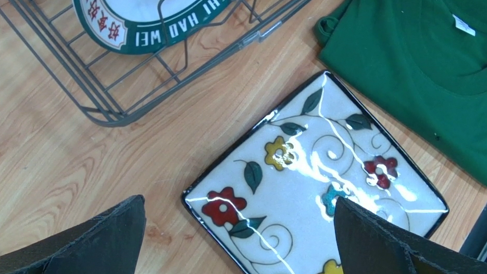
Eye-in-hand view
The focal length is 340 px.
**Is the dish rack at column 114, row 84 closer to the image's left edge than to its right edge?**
yes

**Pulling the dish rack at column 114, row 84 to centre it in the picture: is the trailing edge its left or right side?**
left

